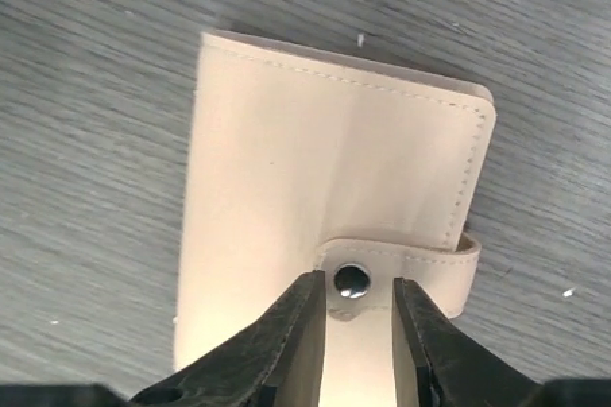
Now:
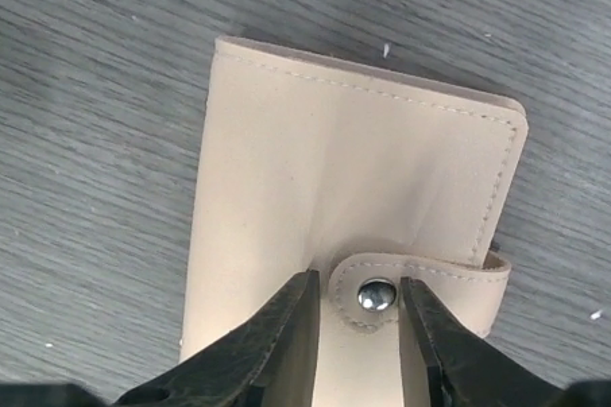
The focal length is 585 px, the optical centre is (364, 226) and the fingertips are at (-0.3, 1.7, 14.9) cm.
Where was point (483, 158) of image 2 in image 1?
[453, 145]
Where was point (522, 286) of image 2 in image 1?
[496, 264]
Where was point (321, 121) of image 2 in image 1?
[298, 106]
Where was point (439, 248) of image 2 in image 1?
[413, 233]
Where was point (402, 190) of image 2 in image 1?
[377, 177]
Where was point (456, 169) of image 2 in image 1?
[427, 155]
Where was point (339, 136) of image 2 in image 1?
[314, 120]
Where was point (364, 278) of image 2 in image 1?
[339, 263]
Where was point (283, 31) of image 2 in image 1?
[265, 24]
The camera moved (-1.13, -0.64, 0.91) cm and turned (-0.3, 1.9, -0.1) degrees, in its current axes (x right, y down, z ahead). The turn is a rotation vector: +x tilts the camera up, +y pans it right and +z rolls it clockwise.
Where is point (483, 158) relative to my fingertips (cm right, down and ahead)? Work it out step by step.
Match in image 1: (453, 145)
Lens distortion: small
Corrected for the turn = (453, 145) rotated by (0.3, -1.9, 0.1) degrees = (433, 142)
Disparity in x = 433 - 483 = -50 px
Pixels from centre = 433 - 364 = 69 px
Depth = (focal length * move right - pixels from centre * move ahead) / disparity = (585 * (-1.13) - 69 * 0.91) / (-50) = (-661.05 - 62.79) / (-50) = -723.84 / (-50) = 14.5 cm
Right of the camera = (x - centre x) * depth / focal length = (483 - 364) * 14.5 / 585 = 2.9 cm
Down from the camera = (y - centre y) * depth / focal length = (158 - 226) * 14.5 / 585 = -1.7 cm
From the fingertips = (right, down, depth) - fingertips = (2.9, -1.7, 14.5) - (-0.3, 1.7, 14.9) = (3.2, -3.4, -0.4) cm
Between the fingers? no
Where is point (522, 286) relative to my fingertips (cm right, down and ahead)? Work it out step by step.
Match in image 1: (496, 264)
Lens distortion: small
Corrected for the turn = (496, 264) rotated by (0.3, -1.9, 0.1) degrees = (476, 261)
Disparity in x = 476 - 522 = -46 px
Pixels from centre = 476 - 364 = 112 px
Depth = (focal length * move right - pixels from centre * move ahead) / disparity = (585 * (-1.13) - 112 * 0.91) / (-46) = (-661.05 - 101.92) / (-46) = -762.97 / (-46) = 16.6 cm
Right of the camera = (x - centre x) * depth / focal length = (522 - 364) * 16.6 / 585 = 4.5 cm
Down from the camera = (y - centre y) * depth / focal length = (286 - 226) * 16.6 / 585 = 1.7 cm
From the fingertips = (right, down, depth) - fingertips = (4.5, 1.7, 16.6) - (-0.3, 1.7, 14.9) = (4.8, 0.0, 1.7) cm
Between the fingers? maybe
